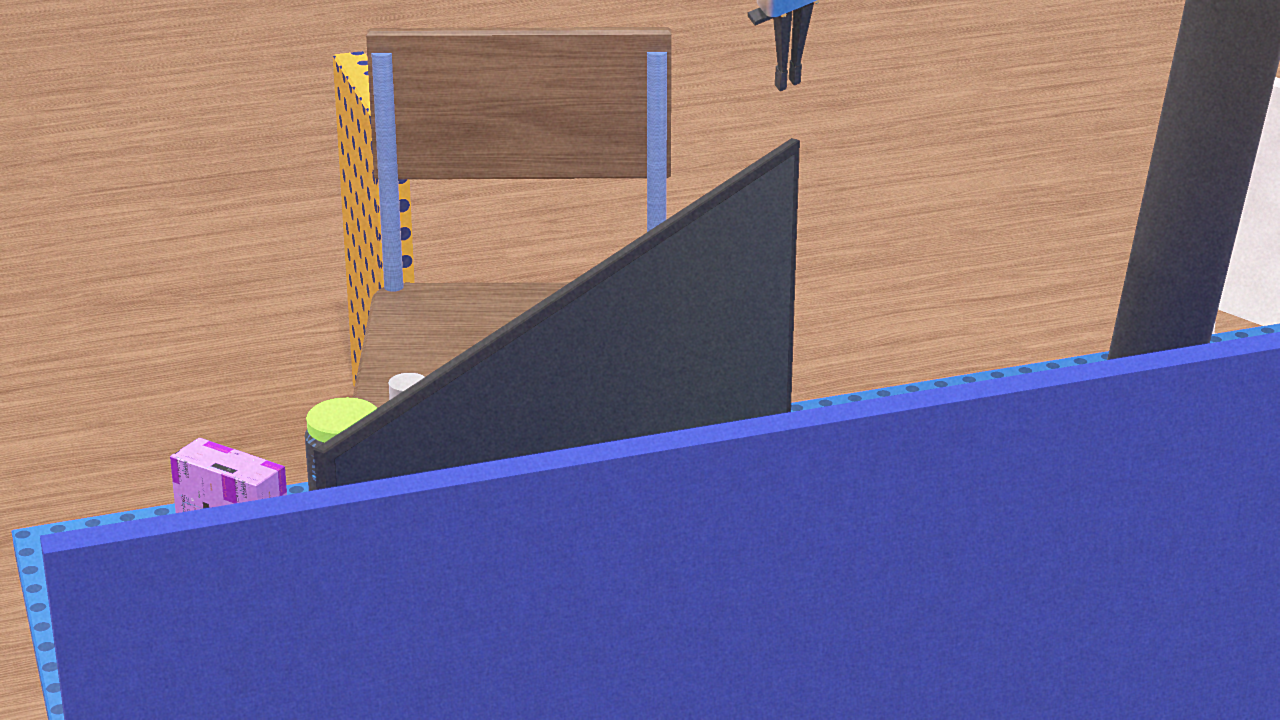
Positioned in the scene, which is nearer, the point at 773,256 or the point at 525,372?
the point at 525,372

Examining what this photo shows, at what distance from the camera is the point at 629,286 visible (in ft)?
5.657

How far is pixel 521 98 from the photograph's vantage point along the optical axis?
11.204ft

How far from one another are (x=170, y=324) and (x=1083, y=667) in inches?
120.07

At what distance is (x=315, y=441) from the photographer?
2.261 meters

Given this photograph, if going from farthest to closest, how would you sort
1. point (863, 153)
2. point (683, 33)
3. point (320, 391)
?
point (683, 33), point (863, 153), point (320, 391)

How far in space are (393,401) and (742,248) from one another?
0.423 metres

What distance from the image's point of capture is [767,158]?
1.859 metres

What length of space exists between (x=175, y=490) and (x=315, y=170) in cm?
305.7

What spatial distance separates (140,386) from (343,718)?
286.4 centimetres

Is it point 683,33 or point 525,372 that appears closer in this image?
point 525,372

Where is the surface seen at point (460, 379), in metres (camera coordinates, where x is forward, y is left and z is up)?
(1.570, 0.115, -0.012)

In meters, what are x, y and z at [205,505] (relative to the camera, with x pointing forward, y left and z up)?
(2.072, 0.367, -0.123)

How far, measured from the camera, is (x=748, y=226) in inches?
73.04

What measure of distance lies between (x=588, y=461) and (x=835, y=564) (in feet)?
0.629

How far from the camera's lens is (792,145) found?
1.884m

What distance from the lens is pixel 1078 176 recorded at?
5.060 metres

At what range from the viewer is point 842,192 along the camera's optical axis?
4.987 meters

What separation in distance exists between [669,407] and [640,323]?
96 mm

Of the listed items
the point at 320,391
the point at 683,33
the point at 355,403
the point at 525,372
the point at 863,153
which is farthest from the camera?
the point at 683,33

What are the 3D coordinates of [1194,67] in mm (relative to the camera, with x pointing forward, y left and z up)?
(1665, -376, 199)

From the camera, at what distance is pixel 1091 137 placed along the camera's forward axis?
524.5cm

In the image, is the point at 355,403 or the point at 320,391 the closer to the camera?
the point at 355,403
